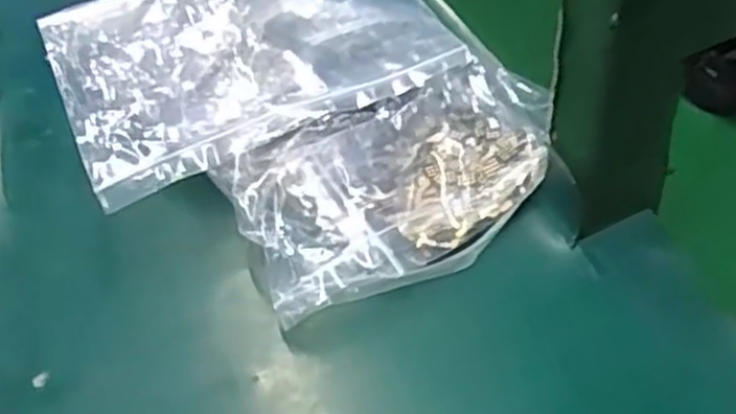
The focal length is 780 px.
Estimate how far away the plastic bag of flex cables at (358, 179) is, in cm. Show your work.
Edge pixels: (238, 230), (546, 119)
Real size ≈ 18.1 cm
Size in the image = √((546 - 238)² + (230 - 119)²) = 327 px
Distance = focal length × real size / size in the image = 780 × 18.1 / 327 = 43.2 cm
